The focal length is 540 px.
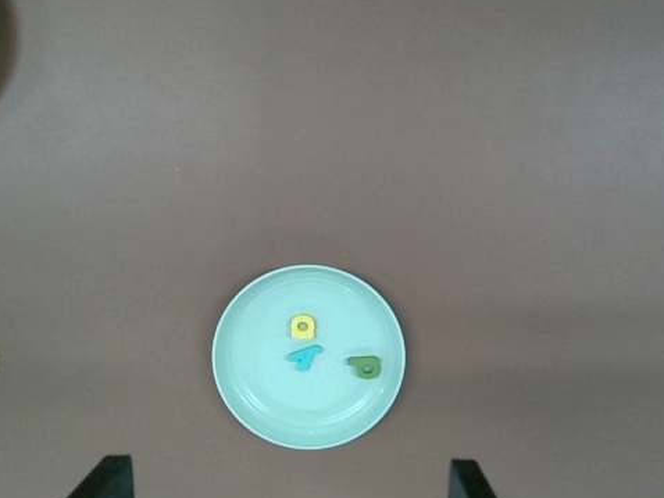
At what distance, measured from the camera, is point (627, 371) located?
0.571 meters

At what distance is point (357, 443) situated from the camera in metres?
0.583

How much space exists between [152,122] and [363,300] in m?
0.280

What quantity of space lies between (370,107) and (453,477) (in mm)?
453

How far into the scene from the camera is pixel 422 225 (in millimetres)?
556

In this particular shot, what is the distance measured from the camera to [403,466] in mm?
585

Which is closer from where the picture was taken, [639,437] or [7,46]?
[7,46]

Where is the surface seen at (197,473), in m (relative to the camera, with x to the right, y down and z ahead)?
(-0.150, 0.253, 0.589)

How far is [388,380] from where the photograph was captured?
1.833ft

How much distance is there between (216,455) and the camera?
587 mm

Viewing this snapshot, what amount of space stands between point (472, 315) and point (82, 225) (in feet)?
1.377

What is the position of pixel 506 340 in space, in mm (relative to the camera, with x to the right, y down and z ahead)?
(186, 98, 569)

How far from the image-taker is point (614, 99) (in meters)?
0.541

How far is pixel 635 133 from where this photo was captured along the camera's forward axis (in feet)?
1.786

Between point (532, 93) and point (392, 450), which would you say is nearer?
point (532, 93)

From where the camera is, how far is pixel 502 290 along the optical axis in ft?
1.847

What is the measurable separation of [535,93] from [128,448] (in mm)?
574

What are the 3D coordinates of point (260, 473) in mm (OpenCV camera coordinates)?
(-80, 252, 588)

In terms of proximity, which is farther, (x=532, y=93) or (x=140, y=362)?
(x=140, y=362)

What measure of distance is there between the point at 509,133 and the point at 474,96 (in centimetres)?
5.1

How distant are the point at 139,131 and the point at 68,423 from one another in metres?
0.331
